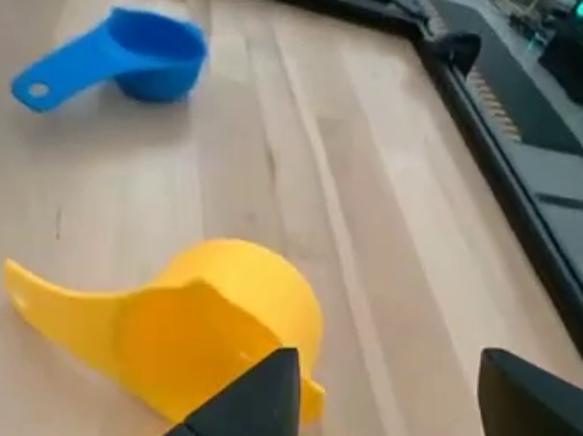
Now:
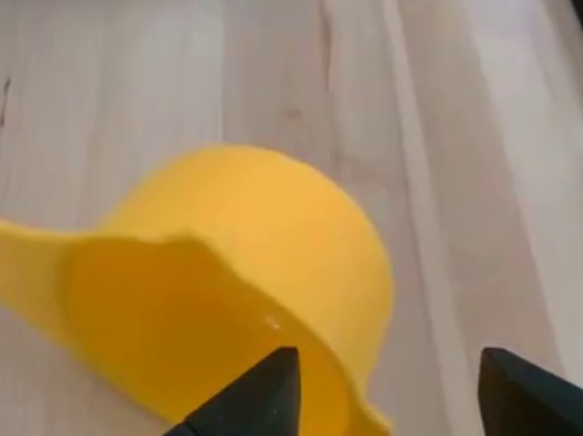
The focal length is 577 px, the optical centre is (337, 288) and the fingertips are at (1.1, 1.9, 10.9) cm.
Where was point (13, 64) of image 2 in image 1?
[61, 199]
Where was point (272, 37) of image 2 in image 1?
[233, 169]
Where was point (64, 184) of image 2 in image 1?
[101, 274]
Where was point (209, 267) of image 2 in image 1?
[213, 300]
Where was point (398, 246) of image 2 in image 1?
[332, 297]
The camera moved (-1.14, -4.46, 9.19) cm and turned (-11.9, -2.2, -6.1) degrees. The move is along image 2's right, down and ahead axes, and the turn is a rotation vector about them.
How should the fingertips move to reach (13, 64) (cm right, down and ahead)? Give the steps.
Match in image 1: (61, 199)
Lens distortion: small
Without the rotation = (61, 199) rotated by (11.9, 2.2, 6.1) degrees = (90, 44)
Shift in x = 90 - 13 = 77 px
Pixels from centre = 90 - 337 = -247 px
Depth = (focal length × move right - pixels from centre × move ahead) / shift = (577 × (-1.14) - (-247) × 9.19) / 77 = (-657.78 - (-2269.93)) / 77 = 1612.15 / 77 = 20.9 cm
Right of the camera ≈ -11.9 cm
Down from the camera ≈ -8.2 cm
Offset = (right, down, depth) - fingertips = (-11.9, -8.2, 20.9) - (1.1, 1.9, 10.9) = (-13.0, -10.1, 10.0) cm
Is that point where the fingertips would close? no
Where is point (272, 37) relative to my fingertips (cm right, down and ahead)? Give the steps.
Match in image 1: (233, 169)
Lens distortion: small
Without the rotation = (233, 169) rotated by (11.9, 2.2, 6.1) degrees = (270, 28)
Shift in y = 28 - 37 = -9 px, too small to triangulate
Estimated depth ≈ 26.4 cm
Right of the camera = (x - centre x) × depth / focal length = (272 - 337) × 26.4 / 577 = -3.0 cm
Down from the camera = (y - centre y) × depth / focal length = (37 - 288) × 26.4 / 577 = -11.5 cm
Offset = (right, down, depth) - fingertips = (-3.0, -11.5, 26.4) - (1.1, 1.9, 10.9) = (-4.1, -13.4, 15.5) cm
Is that point where the fingertips would close? no
